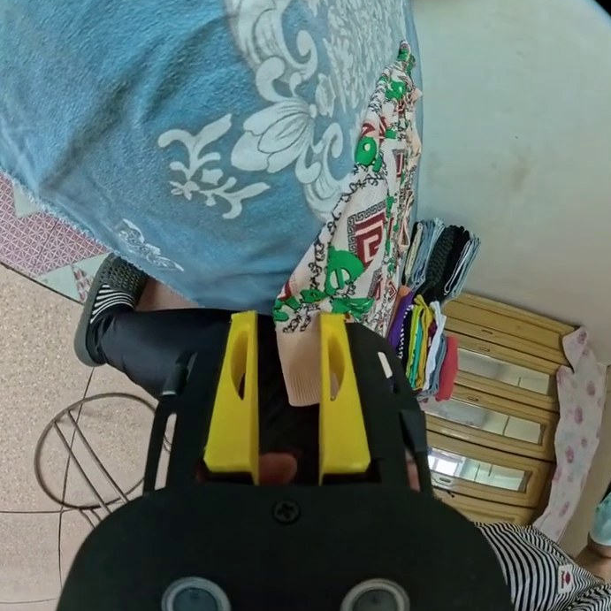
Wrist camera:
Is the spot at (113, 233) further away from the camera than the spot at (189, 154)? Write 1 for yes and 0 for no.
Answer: 1
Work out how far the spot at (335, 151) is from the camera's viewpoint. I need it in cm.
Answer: 10.9
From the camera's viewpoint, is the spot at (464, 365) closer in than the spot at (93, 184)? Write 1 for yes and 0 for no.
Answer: 0
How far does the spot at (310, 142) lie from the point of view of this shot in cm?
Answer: 9.3
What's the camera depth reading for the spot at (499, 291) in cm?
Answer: 148.4
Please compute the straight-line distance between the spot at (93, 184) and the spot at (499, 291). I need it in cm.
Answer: 205.4
